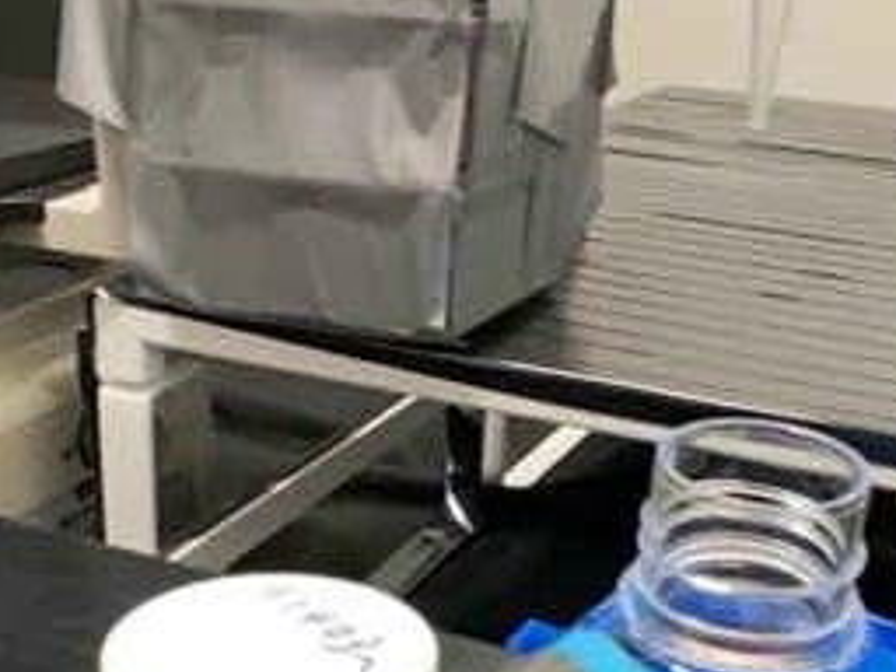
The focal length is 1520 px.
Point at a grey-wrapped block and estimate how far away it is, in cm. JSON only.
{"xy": [341, 12], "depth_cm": 33.1}
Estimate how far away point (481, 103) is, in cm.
33.3
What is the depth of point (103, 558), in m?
0.249
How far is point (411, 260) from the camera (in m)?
0.343
